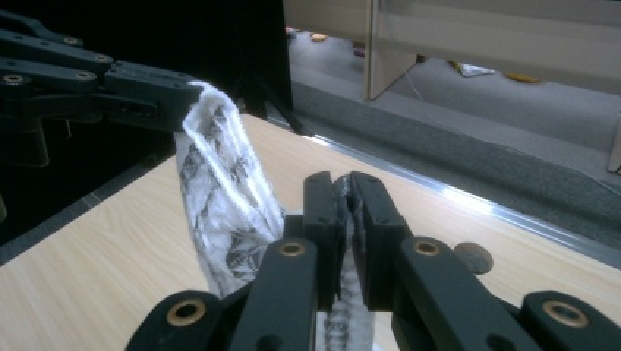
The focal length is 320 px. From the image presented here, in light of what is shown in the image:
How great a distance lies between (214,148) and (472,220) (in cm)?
42.8

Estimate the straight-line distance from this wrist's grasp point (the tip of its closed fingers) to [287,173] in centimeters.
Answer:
46.1

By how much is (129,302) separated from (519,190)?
141.4cm

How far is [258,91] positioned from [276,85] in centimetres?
10.0

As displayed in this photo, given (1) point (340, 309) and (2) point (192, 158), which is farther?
(2) point (192, 158)

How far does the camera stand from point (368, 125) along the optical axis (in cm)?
171.6

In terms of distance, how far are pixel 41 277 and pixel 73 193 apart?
958mm

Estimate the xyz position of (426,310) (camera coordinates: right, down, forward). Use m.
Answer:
(0.021, 0.025, 0.057)

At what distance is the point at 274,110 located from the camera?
174.9 cm

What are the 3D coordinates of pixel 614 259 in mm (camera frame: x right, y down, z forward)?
(995, 276, 1035)

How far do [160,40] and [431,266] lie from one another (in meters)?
1.399

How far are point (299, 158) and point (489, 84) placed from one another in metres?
1.781

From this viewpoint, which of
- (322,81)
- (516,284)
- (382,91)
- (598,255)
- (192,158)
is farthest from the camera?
(322,81)

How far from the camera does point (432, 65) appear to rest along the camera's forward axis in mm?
2111

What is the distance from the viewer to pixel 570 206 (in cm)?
122.4

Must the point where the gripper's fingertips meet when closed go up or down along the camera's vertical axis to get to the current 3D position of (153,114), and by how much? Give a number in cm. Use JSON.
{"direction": "up", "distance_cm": 3.5}

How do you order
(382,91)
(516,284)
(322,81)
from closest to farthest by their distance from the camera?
(516,284) < (382,91) < (322,81)

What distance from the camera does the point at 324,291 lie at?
0.258 ft

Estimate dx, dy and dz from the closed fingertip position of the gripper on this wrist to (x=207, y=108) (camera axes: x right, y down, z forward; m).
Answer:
(-0.059, -0.039, 0.043)

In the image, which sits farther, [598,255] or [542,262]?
[598,255]

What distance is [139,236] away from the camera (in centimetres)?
49.7

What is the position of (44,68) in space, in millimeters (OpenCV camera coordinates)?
(-111, -45, 133)

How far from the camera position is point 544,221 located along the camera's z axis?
3.915ft

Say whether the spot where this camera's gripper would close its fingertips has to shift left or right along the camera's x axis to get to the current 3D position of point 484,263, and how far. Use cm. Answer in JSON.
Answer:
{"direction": "right", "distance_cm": 22.0}

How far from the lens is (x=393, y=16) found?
1545 millimetres

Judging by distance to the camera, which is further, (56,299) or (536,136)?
(536,136)

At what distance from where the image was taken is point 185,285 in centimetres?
43.0
